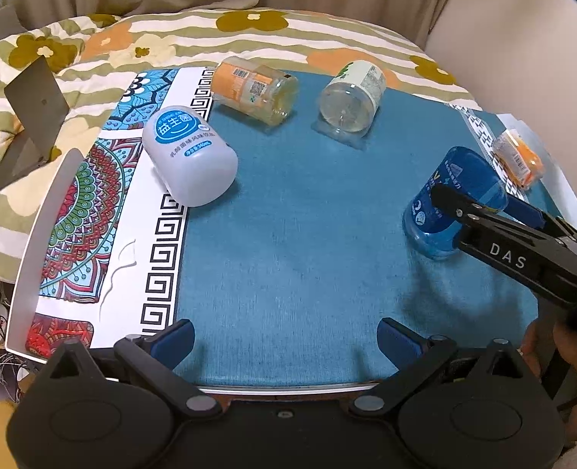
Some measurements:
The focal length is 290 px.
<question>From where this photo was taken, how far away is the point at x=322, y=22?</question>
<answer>35.0in</answer>
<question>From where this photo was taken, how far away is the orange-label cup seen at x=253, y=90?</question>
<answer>10.4in</answer>
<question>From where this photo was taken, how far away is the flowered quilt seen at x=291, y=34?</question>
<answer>32.0in</answer>
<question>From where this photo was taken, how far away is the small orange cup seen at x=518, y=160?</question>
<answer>12.1in</answer>
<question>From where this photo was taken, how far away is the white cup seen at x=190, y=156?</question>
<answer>7.7in</answer>
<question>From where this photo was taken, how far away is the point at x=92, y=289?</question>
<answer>7.4in</answer>
